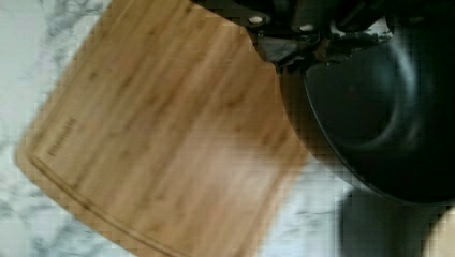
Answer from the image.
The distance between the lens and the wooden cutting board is 39.0cm.
